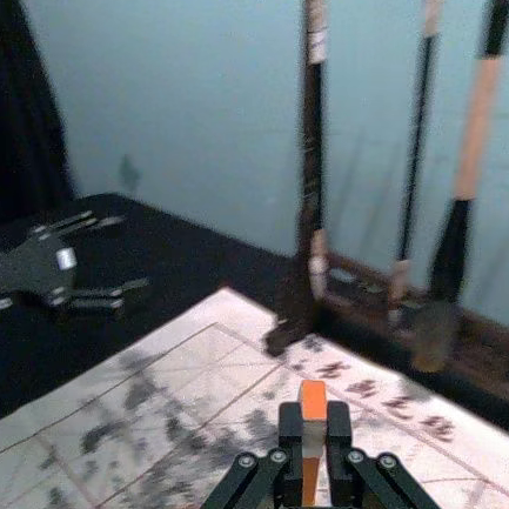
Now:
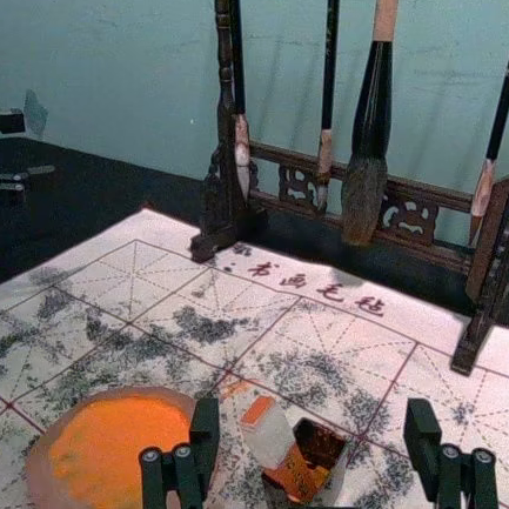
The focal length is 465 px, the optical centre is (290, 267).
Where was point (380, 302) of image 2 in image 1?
[448, 424]
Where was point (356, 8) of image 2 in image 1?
[439, 119]
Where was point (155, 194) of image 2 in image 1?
[233, 270]
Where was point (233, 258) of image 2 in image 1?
[303, 353]
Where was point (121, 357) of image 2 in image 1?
[196, 464]
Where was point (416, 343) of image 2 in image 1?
[484, 482]
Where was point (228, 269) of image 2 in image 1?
[298, 368]
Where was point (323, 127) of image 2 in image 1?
[399, 258]
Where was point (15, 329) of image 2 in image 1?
[105, 420]
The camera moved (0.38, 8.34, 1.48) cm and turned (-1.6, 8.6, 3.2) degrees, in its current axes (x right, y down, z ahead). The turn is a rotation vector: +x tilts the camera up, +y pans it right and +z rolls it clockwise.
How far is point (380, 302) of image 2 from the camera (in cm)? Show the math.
Match in image 1: (448, 424)
Lens distortion: small
Corrected for the turn = (448, 424) rotated by (1.6, -8.6, -3.2) degrees = (380, 397)
Disparity in y = 397 − 302 = 95 px
Pixels from centre = 397 − 267 = 130 px
Depth = (focal length × move down − pixels from centre × move ahead) / disparity = (465 × 8.34 − 130 × 1.48) / 95 = (3878.1 − 192.4) / 95 = 3685.7 / 95 = 38.8 cm
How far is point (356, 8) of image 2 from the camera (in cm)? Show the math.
Match in image 1: (439, 119)
Lens distortion: small
Corrected for the turn = (439, 119) rotated by (1.6, -8.6, -3.2) degrees = (358, 104)
Disparity in y = 104 − 8 = 96 px
Pixels from centre = 104 − 267 = -163 px
Depth = (focal length × move down − pixels from centre × move ahead) / disparity = (465 × 8.34 − (-163) × 1.48) / 96 = (3878.1 − (-241.24)) / 96 = 4119.34 / 96 = 42.9 cm
